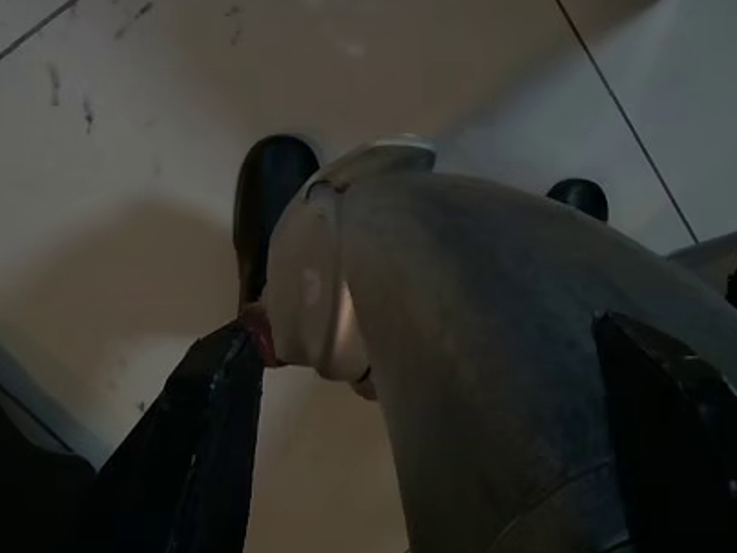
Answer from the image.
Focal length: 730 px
The surface at (x=506, y=115) is at a depth of sixty-four centimetres.
Between the surface at (x=241, y=404) and the surface at (x=212, y=278), the one lying at greater depth is the surface at (x=212, y=278).
The depth of the surface at (x=608, y=515) is ten centimetres.
The 3D distance between the surface at (x=212, y=278) and the surface at (x=650, y=203) comes to forty-one centimetres.
The surface at (x=424, y=114) sits sixty-two centimetres from the camera.
The camera sees the surface at (x=37, y=112) at a depth of fifty-seven centimetres.
The image puts the surface at (x=650, y=203) at a depth of sixty-nine centimetres.
The straight-line distance between the surface at (x=241, y=404) and the surface at (x=506, y=115) is fifty-eight centimetres.
